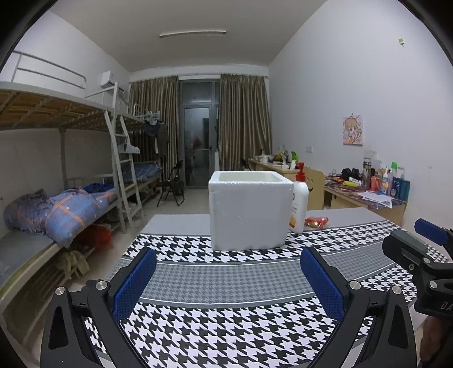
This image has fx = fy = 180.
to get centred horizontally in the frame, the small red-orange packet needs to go left.
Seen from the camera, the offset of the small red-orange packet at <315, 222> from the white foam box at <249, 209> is 23 centimeters to the right, 5 centimeters down and 13 centimeters forward.
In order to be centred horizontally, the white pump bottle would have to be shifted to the left.
